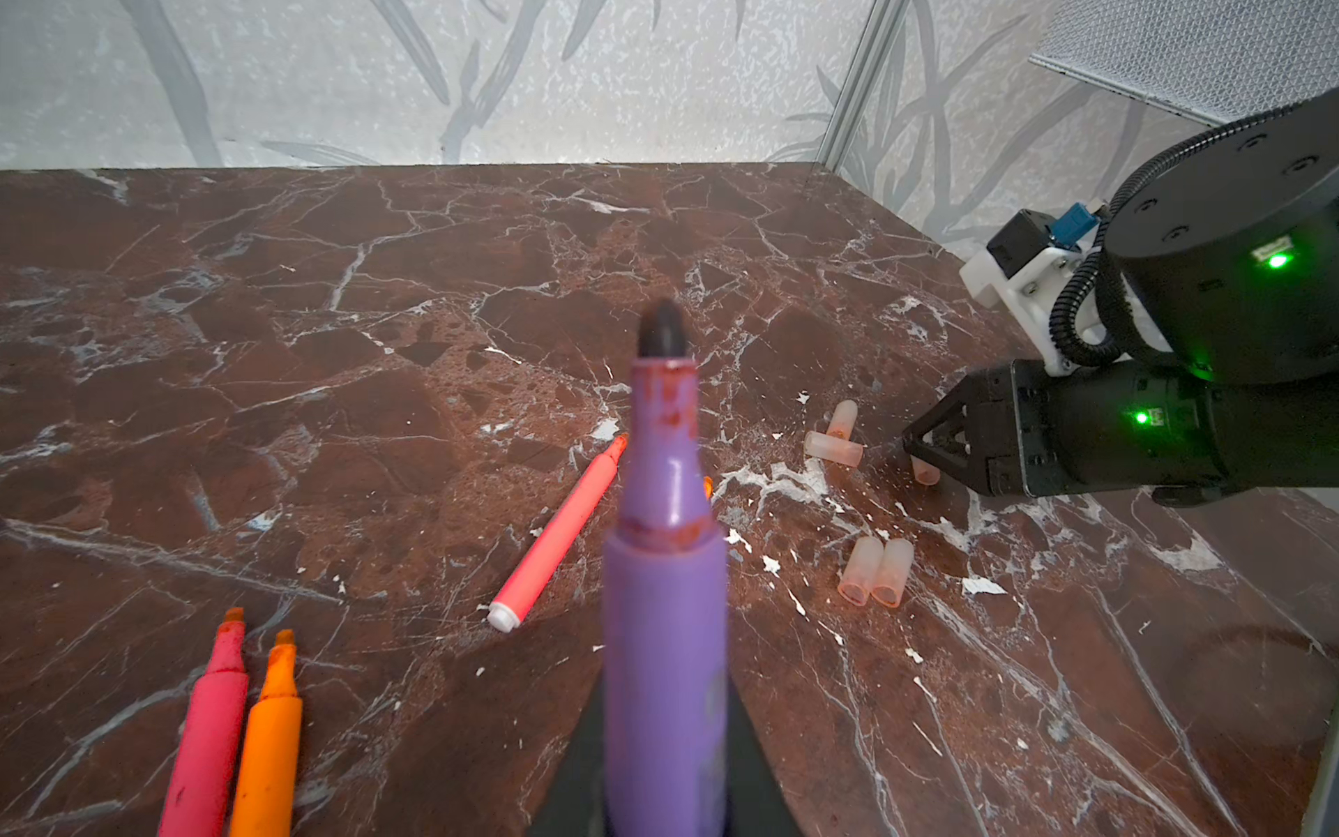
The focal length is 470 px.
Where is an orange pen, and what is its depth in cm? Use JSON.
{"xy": [262, 806], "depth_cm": 14.8}
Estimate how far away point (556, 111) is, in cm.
54.8
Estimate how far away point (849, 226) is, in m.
0.60
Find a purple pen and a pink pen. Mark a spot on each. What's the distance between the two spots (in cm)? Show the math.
Purple pen: pixel (685, 545), depth ~ 5.6 cm
Pink pen: pixel (206, 754), depth ~ 15.3 cm
Offset in the image plane ~ 17.7 cm
Depth offset = 15.3 - 5.6 = 9.7 cm
Distance = sqrt(offset in the image plane**2 + depth offset**2) = sqrt(17.7**2 + 9.7**2) = 20.2 cm
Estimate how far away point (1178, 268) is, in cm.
15.3
